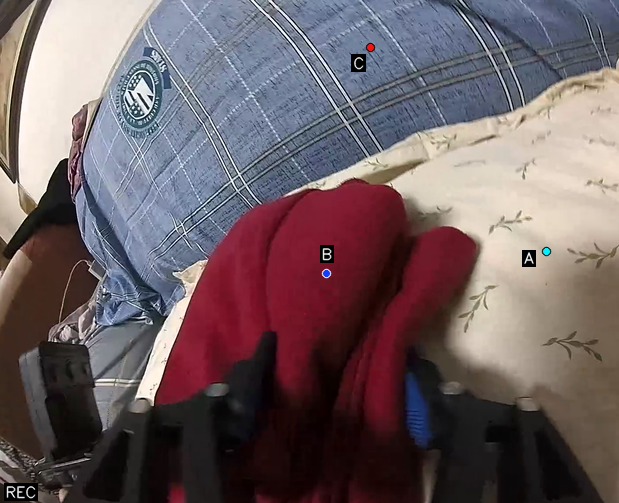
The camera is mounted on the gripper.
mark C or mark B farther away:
mark C
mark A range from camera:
9.4 cm
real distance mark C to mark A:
22.2 cm
